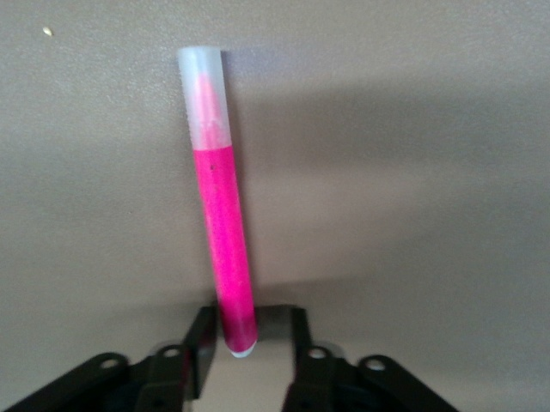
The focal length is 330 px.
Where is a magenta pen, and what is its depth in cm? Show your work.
Position in the image: (219, 215)
Endpoints: (198, 46), (240, 356)
Size in the image = √((240 - 198)² + (356 - 46)²) = 313 px
Actual size ≈ 12.8 cm
Distance = focal length × actual size / size in the image = 330 × 12.8 / 313 = 13.5 cm
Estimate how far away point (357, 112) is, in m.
0.126
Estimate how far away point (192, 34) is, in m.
0.119
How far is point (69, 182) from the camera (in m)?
0.139
